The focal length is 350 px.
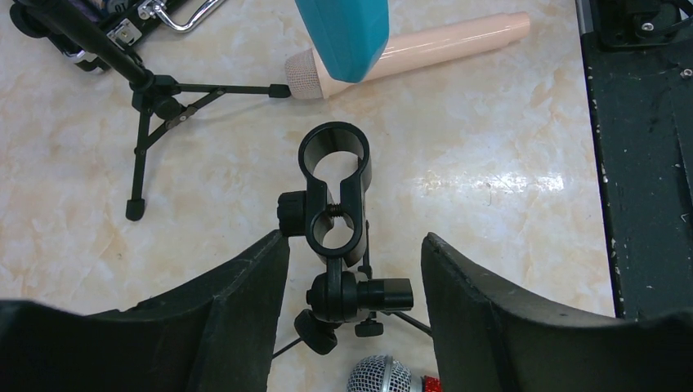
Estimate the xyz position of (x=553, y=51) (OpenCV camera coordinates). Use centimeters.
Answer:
(19.8, -14.2, 34.4)

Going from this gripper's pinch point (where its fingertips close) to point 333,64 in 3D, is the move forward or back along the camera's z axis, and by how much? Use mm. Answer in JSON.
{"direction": "back", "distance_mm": 46}

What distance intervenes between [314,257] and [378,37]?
24.4cm

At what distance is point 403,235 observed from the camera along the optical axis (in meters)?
0.31

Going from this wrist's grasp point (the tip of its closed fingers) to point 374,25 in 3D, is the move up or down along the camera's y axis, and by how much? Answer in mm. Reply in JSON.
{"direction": "up", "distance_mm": 65}

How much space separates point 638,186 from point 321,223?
0.991 ft

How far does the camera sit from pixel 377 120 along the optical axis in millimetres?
346

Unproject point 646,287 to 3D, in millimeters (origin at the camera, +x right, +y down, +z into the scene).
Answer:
(234, 73, 278)

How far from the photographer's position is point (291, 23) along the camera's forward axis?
38.9 cm

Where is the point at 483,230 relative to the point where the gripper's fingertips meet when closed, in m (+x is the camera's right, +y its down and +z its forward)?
(0.114, 0.011, 0.157)

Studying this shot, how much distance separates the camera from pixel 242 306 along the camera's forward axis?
0.09 metres

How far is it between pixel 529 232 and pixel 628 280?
8.2cm

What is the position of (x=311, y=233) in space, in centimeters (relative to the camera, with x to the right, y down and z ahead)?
(-1.6, 1.5, 13.6)

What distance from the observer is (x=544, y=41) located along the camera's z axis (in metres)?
0.35

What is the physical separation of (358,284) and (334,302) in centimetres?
1.2

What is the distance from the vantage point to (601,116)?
31.9cm

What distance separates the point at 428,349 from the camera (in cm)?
28.6

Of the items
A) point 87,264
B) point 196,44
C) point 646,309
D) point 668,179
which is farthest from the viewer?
point 196,44

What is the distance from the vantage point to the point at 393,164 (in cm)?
33.2

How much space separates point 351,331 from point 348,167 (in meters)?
0.15

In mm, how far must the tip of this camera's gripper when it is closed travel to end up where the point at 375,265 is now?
166

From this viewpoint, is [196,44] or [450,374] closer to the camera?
[450,374]

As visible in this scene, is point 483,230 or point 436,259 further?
point 483,230

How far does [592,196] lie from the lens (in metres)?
0.30

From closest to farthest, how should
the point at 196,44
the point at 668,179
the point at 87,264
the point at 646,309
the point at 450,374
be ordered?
the point at 450,374 → the point at 646,309 → the point at 668,179 → the point at 87,264 → the point at 196,44

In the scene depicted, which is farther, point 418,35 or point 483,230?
point 418,35

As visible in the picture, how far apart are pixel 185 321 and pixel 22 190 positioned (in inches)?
17.62
